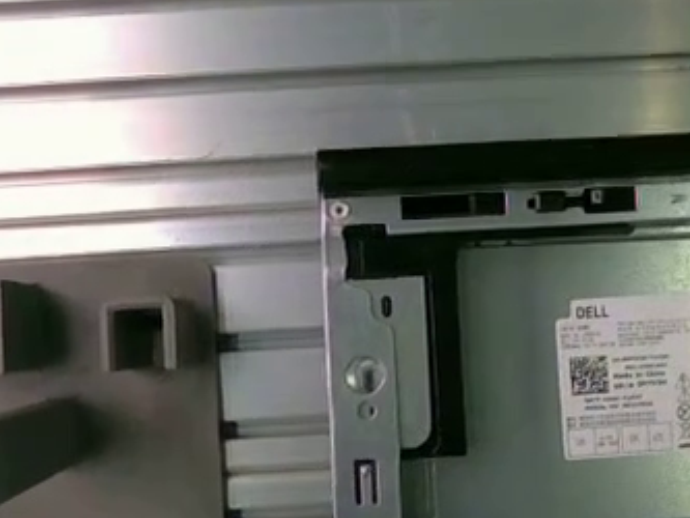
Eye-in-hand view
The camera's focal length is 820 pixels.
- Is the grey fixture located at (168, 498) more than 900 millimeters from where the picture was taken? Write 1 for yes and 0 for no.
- 0
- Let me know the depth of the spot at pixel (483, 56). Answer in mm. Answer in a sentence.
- The spot at pixel (483, 56) sits 385 millimeters from the camera.
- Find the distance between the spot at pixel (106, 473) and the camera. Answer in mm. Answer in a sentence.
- The distance between the lens and the spot at pixel (106, 473) is 363 millimeters.
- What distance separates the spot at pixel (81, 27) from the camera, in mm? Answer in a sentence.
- From the lens, the spot at pixel (81, 27) is about 385 millimeters away.
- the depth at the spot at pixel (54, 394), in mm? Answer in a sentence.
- The estimated depth of the spot at pixel (54, 394) from the camera is 366 millimeters.
